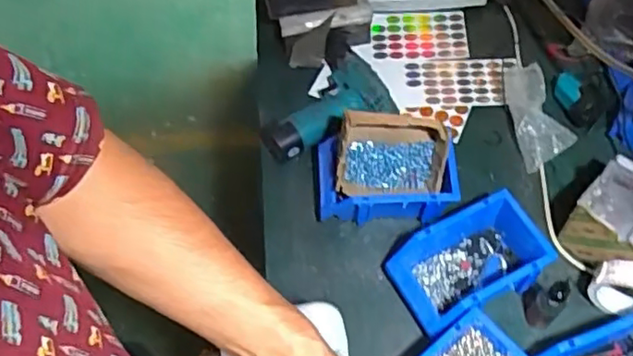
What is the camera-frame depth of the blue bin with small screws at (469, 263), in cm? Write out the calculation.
Edges: (400, 297), (537, 226)
Actual span across the line of sight ≈ 20.0 cm
Apparent span = √((537 - 400)² + (297 - 226)²) = 154 px
Focal length ≈ 610 px
Depth = focal length · actual span / apparent span = 610 · 20.0 / 154 = 79.2 cm
